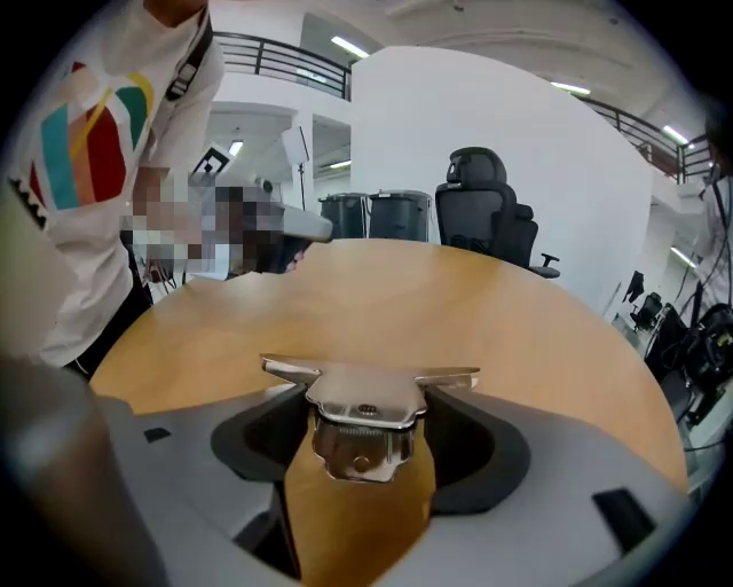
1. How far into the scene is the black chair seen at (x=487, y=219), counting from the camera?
Looks like 0.58 meters.
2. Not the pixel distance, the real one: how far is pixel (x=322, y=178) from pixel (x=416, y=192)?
Roughly 5.27 meters in a straight line.
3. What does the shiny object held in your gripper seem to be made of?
It seems to be made of metal.
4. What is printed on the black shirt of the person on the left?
The shirt is white, with a colorful print.
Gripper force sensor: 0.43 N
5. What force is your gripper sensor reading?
The gripper force sensor reads 0.43 N.
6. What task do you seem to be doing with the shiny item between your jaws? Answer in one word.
Gripping
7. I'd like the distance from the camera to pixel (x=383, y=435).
About 0.07 meters from the camera.
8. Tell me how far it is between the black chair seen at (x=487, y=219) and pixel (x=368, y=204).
Around 1.91 meters.
